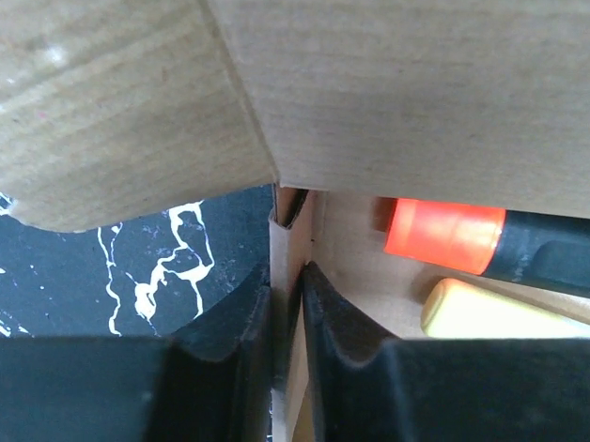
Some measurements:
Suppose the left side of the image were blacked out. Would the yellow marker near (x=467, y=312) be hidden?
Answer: no
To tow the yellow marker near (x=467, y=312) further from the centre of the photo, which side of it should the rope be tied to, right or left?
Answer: right
